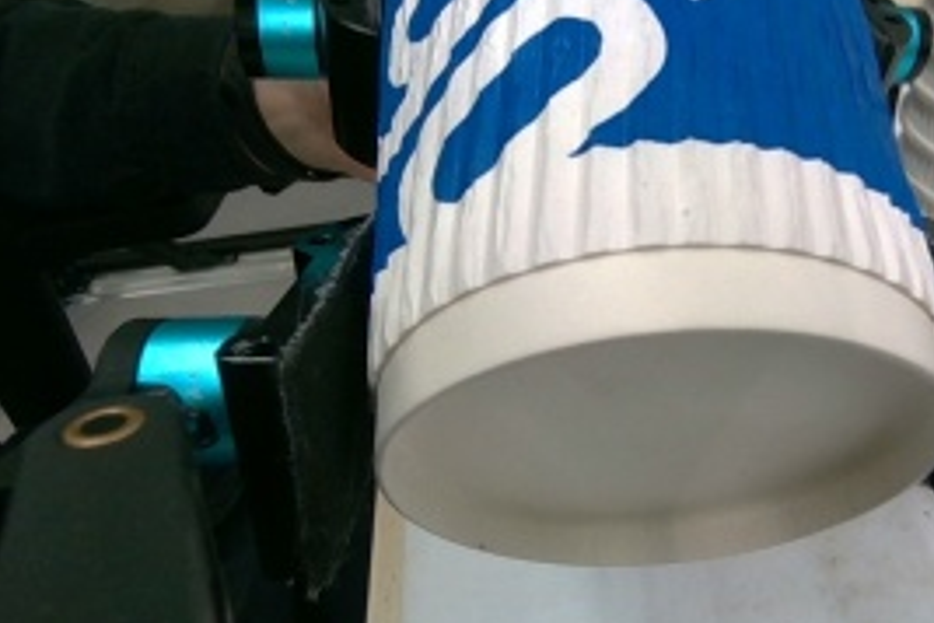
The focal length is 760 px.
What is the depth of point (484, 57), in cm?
7.8
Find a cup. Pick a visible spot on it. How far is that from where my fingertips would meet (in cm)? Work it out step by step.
Where the fingertips would meet: pixel (630, 351), depth ≈ 11.2 cm
Cup: pixel (666, 386), depth ≈ 7.2 cm
Forward = object depth - fingertip depth = 7.2 - 11.2 = -4.0 cm
Right of the fingertips ≈ 0.0 cm
Down from the fingertips ≈ 0.1 cm
Straight-line distance = √(forward² + right² + down²) = √((-4.0)² + 0.0² + 0.1²) = 4.0 cm
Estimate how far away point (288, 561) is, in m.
0.08
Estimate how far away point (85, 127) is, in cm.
30.1
